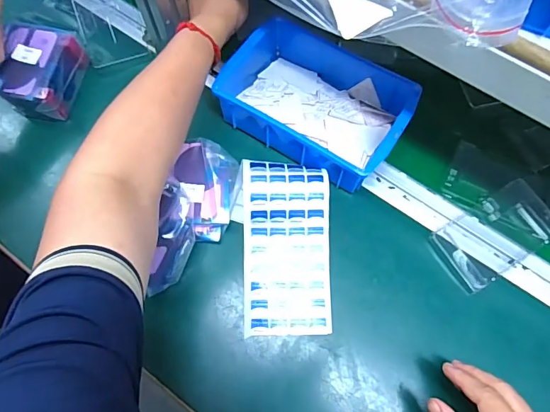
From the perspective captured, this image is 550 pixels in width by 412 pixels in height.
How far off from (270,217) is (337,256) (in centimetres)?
8.3

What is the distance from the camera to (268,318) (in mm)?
440

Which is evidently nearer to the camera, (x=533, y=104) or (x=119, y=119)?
(x=533, y=104)

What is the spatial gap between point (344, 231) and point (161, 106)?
0.228 m

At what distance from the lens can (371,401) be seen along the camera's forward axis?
41.4 centimetres

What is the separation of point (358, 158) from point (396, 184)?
61 mm

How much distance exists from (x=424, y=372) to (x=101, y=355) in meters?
0.322

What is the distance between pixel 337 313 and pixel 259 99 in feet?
0.858

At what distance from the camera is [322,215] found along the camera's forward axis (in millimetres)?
455

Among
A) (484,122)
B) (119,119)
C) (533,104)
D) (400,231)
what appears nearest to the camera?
(533,104)

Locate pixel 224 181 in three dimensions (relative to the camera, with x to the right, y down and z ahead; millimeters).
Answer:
(-55, -27, 465)

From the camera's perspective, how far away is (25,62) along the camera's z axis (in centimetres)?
49.7

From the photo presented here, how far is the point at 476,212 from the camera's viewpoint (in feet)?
1.609

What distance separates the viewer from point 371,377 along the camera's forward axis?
0.422 metres

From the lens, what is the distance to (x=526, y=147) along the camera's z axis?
1.652ft

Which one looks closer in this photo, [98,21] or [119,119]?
[119,119]

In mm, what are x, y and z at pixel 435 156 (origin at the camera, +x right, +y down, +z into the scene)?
(188, -58, 499)

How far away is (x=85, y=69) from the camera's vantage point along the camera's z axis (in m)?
0.542

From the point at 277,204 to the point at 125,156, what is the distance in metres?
0.164

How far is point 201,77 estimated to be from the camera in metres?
0.441

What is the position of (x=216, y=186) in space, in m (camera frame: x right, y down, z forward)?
(-0.063, -0.021, 0.463)

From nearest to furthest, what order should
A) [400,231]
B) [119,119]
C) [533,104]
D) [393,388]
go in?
[533,104]
[119,119]
[393,388]
[400,231]

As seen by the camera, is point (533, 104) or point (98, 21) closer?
point (533, 104)
